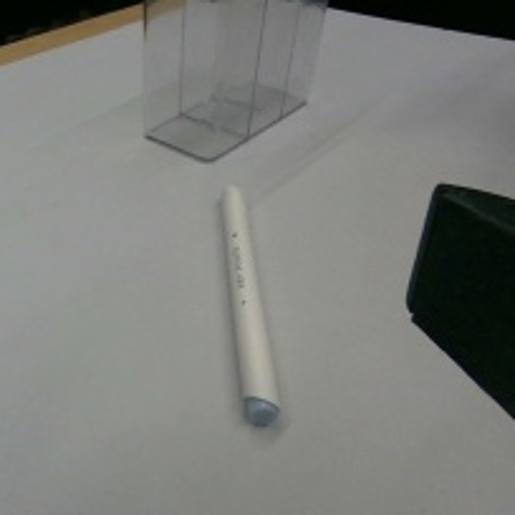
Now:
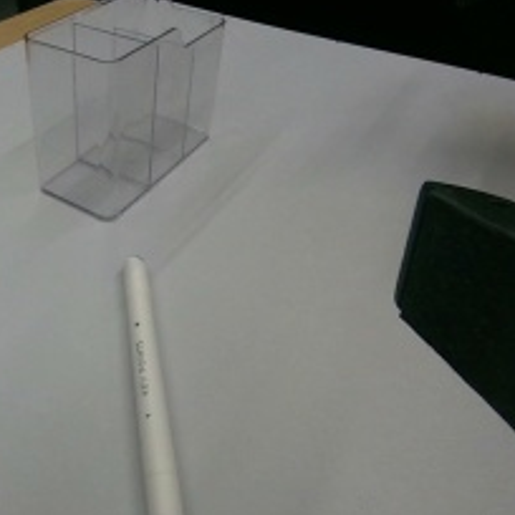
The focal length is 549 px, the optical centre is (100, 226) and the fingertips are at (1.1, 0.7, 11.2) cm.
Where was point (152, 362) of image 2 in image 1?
[248, 264]
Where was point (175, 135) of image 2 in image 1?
[274, 98]
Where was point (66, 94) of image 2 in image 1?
[174, 63]
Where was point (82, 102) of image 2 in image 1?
[188, 70]
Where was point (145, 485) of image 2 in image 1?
[239, 358]
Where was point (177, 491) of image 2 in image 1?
[271, 368]
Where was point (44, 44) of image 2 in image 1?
out of view
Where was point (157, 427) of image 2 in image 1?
[252, 314]
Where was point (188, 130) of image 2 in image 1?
[286, 95]
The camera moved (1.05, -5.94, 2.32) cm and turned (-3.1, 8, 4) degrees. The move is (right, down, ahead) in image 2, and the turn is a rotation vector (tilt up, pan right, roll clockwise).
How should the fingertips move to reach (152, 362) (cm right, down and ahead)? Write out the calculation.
Same point in image 1: (248, 264)
Lens distortion: small
Without the rotation = (248, 264) rotated by (3.1, -8, -4) degrees = (169, 226)
Disparity in y = 226 - 362 = -136 px
Pixels from centre = 226 - 226 = 0 px
Depth = (focal length * move down - pixels from centre * move ahead) / disparity = (549 * (-5.94) - 0 * 2.32) / (-136) = (-3261.06 - 0) / (-136) = -3261.06 / (-136) = 24.0 cm
Right of the camera = (x - centre x) * depth / focal length = (152 - 100) * 24.0 / 549 = 2.3 cm
Down from the camera = (y - centre y) * depth / focal length = (362 - 226) * 24.0 / 549 = 5.9 cm
Offset = (right, down, depth) - fingertips = (2.3, 5.9, 24.0) - (1.1, 0.7, 11.2) = (1.2, 5.2, 12.8) cm
Between the fingers? no
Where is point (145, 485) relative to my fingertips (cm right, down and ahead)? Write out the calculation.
Same point in image 1: (239, 358)
Lens distortion: small
Without the rotation = (239, 358) rotated by (3.1, -8, -4) degrees = (166, 317)
Disparity in y = 317 - 485 = -168 px
Pixels from centre = 317 - 226 = 91 px
Depth = (focal length * move down - pixels from centre * move ahead) / disparity = (549 * (-5.94) - 91 * 2.32) / (-168) = (-3261.06 - 211.12) / (-168) = -3472.18 / (-168) = 20.7 cm
Right of the camera = (x - centre x) * depth / focal length = (145 - 100) * 20.7 / 549 = 1.7 cm
Down from the camera = (y - centre y) * depth / focal length = (485 - 226) * 20.7 / 549 = 9.8 cm
Offset = (right, down, depth) - fingertips = (1.7, 9.8, 20.7) - (1.1, 0.7, 11.2) = (0.6, 9.1, 9.5) cm
Between the fingers? no
